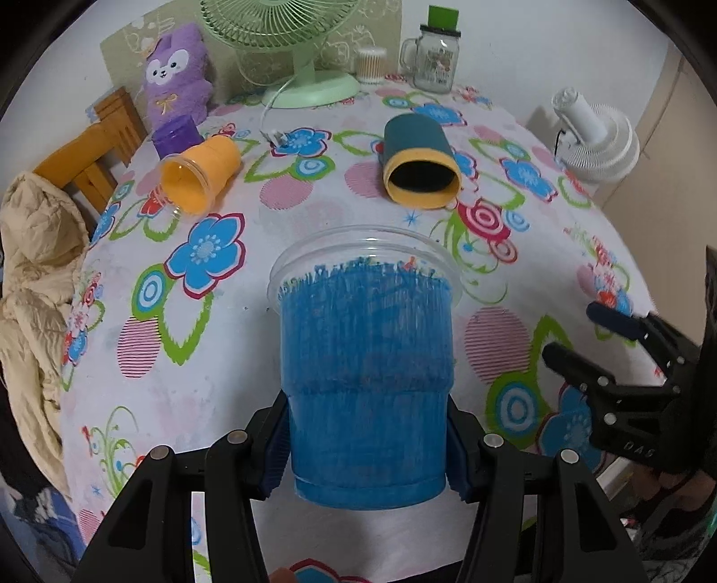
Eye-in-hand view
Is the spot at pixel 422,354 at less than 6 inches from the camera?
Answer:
Yes
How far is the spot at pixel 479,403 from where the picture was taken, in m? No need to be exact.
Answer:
0.16
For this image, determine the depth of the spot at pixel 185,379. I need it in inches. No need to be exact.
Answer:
7
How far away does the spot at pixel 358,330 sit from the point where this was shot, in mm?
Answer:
81
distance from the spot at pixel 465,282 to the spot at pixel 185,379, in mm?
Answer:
222
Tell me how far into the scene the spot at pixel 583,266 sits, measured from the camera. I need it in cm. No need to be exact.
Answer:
21
